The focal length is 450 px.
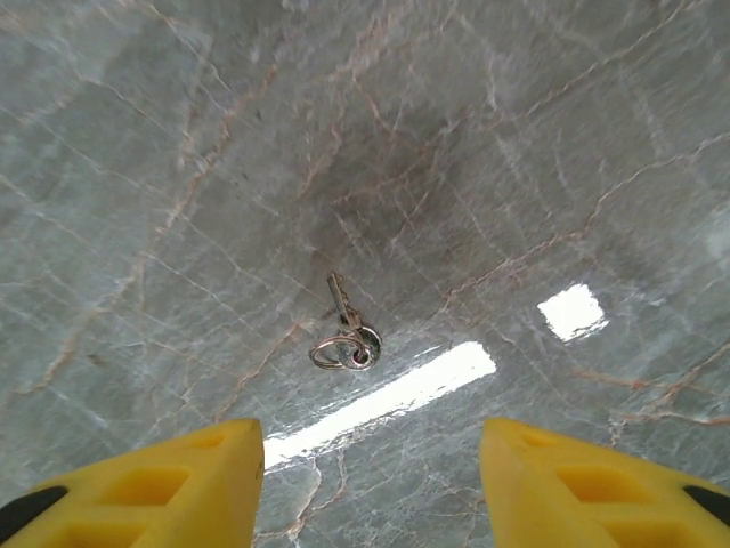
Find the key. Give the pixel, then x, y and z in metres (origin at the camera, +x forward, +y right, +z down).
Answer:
(348, 330), at (0.134, -0.006, 0.018)

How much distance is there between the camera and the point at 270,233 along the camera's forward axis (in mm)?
128

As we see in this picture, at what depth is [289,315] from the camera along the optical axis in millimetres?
134

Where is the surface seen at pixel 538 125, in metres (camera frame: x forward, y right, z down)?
(0.114, 0.044, -0.037)

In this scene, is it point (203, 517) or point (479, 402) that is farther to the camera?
point (479, 402)

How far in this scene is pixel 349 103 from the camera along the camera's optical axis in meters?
0.117

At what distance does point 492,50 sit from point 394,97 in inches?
1.05

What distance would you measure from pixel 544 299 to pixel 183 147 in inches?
4.34

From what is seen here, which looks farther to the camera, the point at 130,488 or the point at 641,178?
the point at 641,178

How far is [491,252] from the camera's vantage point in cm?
12.4

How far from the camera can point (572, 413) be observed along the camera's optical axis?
0.134 m

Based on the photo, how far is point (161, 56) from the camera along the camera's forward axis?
4.66 inches

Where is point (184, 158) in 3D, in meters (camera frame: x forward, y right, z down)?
(0.125, -0.052, -0.031)

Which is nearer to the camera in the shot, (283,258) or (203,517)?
(203,517)

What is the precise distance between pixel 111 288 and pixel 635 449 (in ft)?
0.555

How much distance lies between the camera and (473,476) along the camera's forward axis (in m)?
0.143

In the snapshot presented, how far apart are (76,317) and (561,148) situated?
153mm

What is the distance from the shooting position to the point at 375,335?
13.3 centimetres
